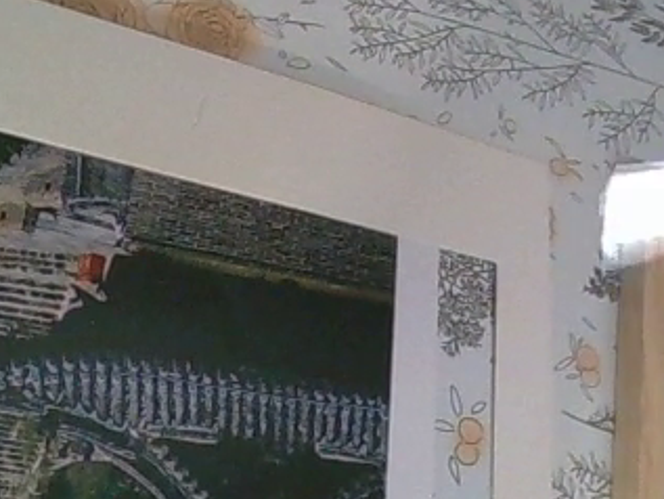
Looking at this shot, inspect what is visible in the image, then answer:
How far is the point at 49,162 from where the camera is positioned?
9.82 inches

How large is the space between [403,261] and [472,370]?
45 millimetres

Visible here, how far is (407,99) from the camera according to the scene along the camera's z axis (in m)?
0.31

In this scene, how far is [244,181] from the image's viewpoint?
0.27m

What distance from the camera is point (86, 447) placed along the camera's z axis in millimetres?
223

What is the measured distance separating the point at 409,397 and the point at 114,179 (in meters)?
0.12

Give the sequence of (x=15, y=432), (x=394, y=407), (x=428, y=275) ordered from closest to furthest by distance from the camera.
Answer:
1. (x=15, y=432)
2. (x=394, y=407)
3. (x=428, y=275)

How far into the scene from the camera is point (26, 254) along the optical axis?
23.7 centimetres

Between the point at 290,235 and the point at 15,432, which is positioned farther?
the point at 290,235

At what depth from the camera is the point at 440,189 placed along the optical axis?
30.3 centimetres

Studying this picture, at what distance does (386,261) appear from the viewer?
282 mm

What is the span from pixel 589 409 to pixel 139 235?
17.1 centimetres

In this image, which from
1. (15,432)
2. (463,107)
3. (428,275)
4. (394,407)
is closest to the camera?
(15,432)

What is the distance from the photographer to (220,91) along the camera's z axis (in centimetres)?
28.2

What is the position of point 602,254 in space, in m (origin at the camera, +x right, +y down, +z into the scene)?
(0.109, 0.002, 0.323)

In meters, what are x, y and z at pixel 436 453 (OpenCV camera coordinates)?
(0.035, 0.067, 0.264)

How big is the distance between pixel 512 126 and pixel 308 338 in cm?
13.1

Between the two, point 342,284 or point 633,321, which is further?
point 633,321

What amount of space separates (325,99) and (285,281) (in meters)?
0.07

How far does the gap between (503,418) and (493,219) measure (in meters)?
0.08

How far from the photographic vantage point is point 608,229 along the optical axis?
1.081 feet

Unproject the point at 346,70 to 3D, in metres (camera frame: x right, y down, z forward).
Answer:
(0.006, -0.065, 0.307)
